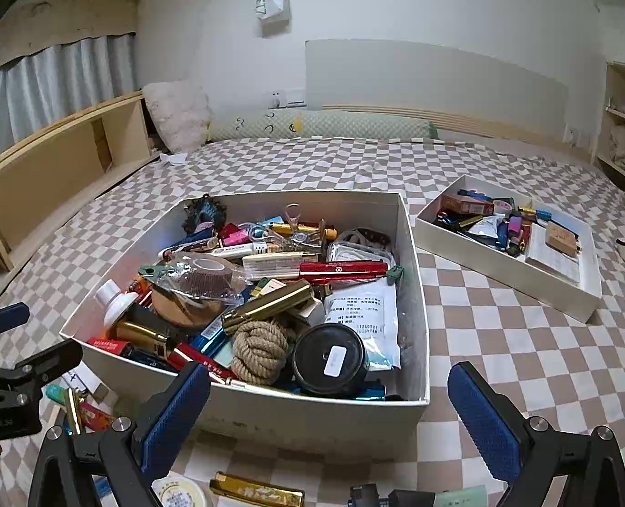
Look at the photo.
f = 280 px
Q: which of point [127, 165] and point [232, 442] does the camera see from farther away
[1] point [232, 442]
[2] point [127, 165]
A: 2
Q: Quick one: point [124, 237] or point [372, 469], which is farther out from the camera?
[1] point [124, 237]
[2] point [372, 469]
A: 1
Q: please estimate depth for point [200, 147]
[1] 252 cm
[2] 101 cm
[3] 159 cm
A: 2
